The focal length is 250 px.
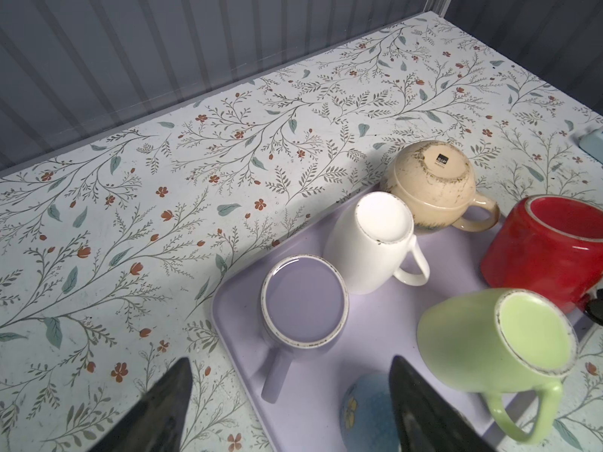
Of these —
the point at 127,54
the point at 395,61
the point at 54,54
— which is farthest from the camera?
the point at 395,61

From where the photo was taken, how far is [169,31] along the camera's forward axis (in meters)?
0.383

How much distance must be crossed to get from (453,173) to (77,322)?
17.36 inches

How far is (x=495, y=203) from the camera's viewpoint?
0.300 metres

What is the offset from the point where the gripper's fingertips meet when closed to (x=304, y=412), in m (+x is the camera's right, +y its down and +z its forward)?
(0.007, 0.119, 0.154)

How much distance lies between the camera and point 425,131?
0.438 m

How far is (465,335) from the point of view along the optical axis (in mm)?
217

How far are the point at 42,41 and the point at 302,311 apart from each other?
0.454m

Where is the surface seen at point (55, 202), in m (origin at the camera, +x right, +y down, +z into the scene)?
(-0.343, -0.031, 0.336)

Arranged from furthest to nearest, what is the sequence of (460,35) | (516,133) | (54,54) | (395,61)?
(460,35) → (395,61) → (516,133) → (54,54)

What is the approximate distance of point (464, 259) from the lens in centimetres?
33.3

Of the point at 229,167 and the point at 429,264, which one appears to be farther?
the point at 229,167

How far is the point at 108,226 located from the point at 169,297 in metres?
0.133

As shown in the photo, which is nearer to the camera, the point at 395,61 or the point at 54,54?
the point at 54,54

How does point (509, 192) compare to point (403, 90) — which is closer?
point (509, 192)

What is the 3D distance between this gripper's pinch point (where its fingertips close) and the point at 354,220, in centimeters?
15.7

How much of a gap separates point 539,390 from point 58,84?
0.625m

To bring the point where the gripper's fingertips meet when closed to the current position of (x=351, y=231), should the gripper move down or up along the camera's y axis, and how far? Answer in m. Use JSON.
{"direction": "up", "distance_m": 0.046}

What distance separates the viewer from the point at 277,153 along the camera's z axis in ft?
1.310

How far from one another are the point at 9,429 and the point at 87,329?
3.68 inches

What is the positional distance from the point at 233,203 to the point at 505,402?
0.370 metres

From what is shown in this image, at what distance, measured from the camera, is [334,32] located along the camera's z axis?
1.813 ft

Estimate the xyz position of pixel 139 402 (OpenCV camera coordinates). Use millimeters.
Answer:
(-46, 47, 69)

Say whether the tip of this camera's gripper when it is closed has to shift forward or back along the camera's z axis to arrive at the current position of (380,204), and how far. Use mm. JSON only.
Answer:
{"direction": "forward", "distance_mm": 145}

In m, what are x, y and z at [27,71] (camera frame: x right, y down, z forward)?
(-0.367, -0.194, 0.322)

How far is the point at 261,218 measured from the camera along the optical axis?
1.133 feet

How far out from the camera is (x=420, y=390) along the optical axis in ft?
0.252
